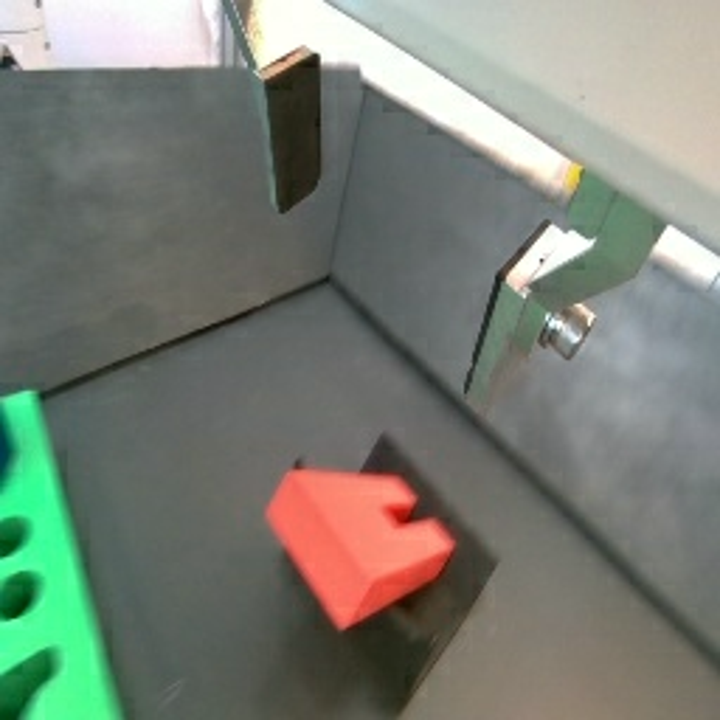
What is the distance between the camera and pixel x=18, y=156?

About 37.3 cm.

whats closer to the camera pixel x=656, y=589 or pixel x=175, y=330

Pixel x=656, y=589 is closer.

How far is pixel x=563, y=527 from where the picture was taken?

Pixel x=563, y=527 sits about 40.5 cm away.

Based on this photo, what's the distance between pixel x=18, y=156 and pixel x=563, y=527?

Around 54.2 cm.

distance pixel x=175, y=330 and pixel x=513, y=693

roughly 37.9 cm

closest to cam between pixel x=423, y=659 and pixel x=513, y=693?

Looks like pixel x=423, y=659.

